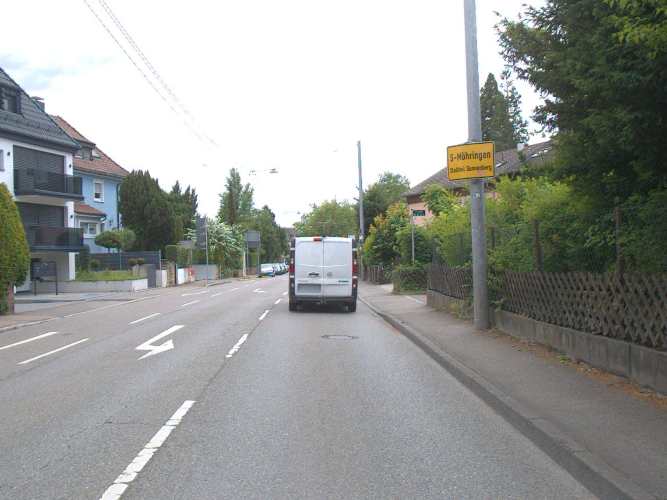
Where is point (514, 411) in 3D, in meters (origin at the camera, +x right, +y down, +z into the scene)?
(1.67, 1.42, 6.56)

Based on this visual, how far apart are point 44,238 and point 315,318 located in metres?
25.1

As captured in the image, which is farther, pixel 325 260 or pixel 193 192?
pixel 193 192

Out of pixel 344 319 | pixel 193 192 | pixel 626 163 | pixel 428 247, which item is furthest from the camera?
pixel 193 192

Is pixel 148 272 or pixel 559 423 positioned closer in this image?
pixel 559 423

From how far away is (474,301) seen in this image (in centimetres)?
1410

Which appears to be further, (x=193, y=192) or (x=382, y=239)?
(x=193, y=192)

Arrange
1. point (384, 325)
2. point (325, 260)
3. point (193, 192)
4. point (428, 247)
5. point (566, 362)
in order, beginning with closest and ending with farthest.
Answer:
point (566, 362) → point (384, 325) → point (325, 260) → point (428, 247) → point (193, 192)

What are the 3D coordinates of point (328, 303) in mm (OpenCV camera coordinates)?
(-139, 1295, 17982)

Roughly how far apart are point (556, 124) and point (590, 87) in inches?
140

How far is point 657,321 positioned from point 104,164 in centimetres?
4936

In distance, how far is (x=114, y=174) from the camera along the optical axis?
2031 inches

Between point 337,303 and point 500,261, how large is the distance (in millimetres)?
6741

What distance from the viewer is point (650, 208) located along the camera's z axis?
23.2ft

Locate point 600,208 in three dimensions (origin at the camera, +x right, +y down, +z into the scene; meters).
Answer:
(3.83, -0.56, 10.18)

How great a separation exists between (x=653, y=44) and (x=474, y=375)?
3893 mm

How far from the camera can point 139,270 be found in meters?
38.6

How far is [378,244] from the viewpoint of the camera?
40.5 m

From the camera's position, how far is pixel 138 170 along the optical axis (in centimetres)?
4862

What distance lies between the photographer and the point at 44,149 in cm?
3646

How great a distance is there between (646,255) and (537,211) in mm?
4790

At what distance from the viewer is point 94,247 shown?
1850 inches

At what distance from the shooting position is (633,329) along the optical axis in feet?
24.2
